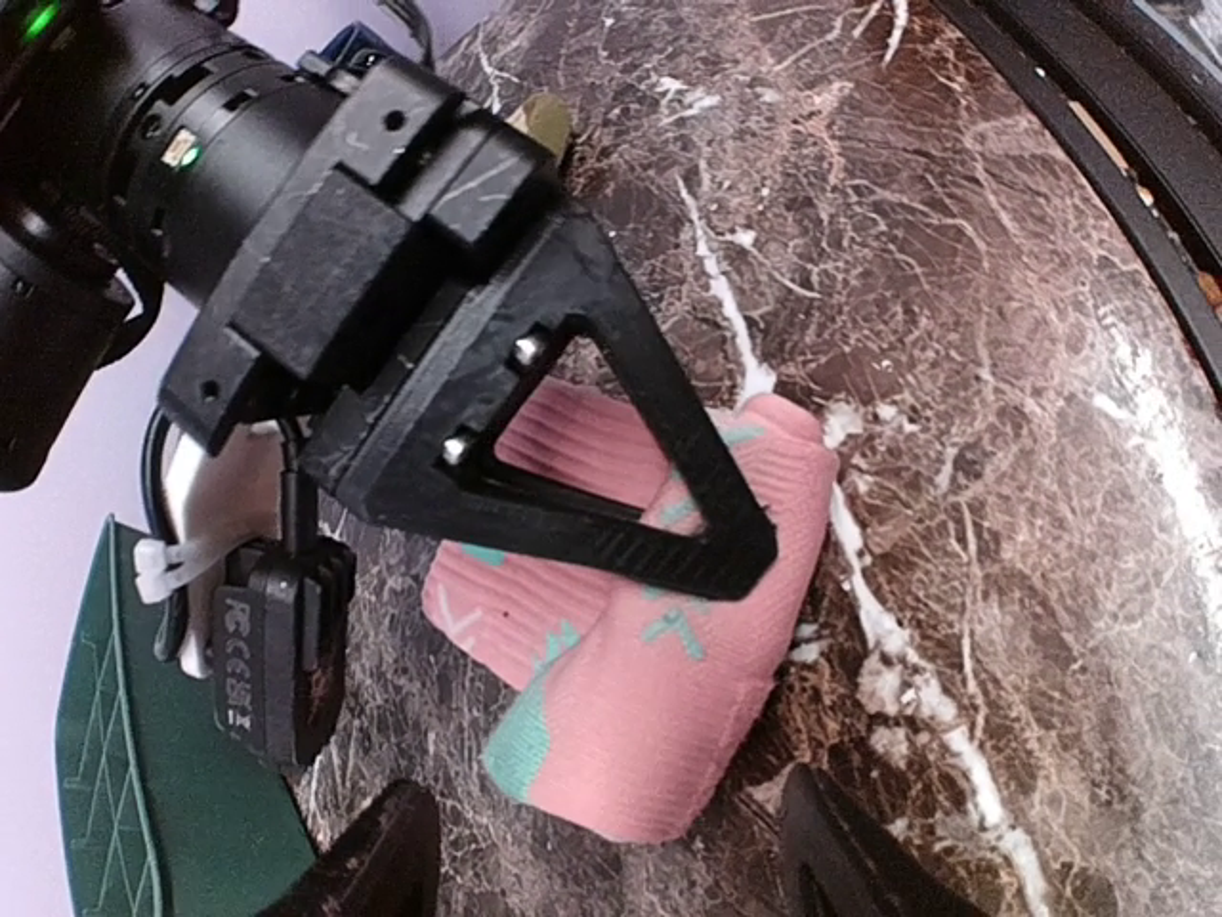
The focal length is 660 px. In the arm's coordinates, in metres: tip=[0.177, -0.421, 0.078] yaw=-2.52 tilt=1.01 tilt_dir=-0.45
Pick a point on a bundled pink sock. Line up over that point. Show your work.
Bundled pink sock: pixel (642, 682)
Spot straight below the gripper: (732, 787)
Error right in the image: about -0.010 m
Error up in the image: about 0.023 m
Image right, in the arm's axes = (cos(yaw), sin(yaw)) = (cos(-2.52), sin(-2.52)) = (-0.813, -0.582)
Image up, in the arm's axes = (-sin(yaw), cos(yaw)) = (0.582, -0.813)
Move = error right * image right + error up * image up = -0.010 * (-0.813, -0.582) + 0.023 * (0.582, -0.813) = (0.022, -0.013) m
New position = tip + move = (0.177, -0.421) + (0.022, -0.013) = (0.199, -0.434) m
Distance to move = sqrt(0.022^2 + (-0.013)^2) = 0.026 m
Lined up before moving (within 0.02 m)? 0.026 >= 0.02, so no
